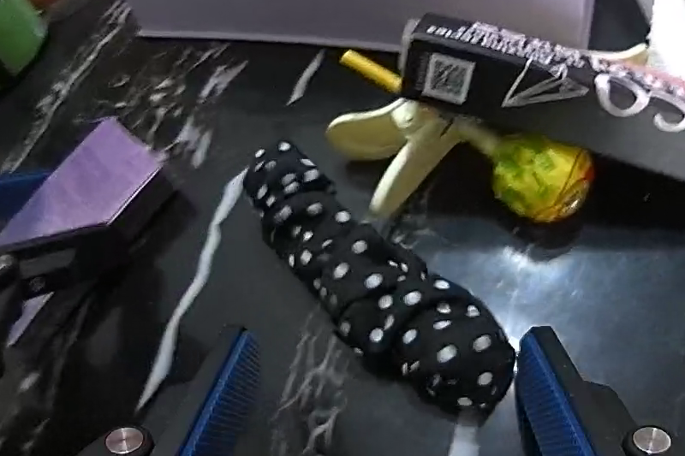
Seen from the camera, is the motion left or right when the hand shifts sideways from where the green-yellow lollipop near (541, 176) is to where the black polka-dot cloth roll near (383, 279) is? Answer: Left
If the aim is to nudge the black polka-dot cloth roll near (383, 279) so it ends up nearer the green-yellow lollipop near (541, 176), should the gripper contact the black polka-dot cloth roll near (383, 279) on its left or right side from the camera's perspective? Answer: Left
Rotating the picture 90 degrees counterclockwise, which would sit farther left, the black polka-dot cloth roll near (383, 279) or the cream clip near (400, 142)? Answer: The cream clip
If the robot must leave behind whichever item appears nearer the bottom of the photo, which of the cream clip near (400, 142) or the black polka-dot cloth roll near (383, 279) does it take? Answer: The cream clip
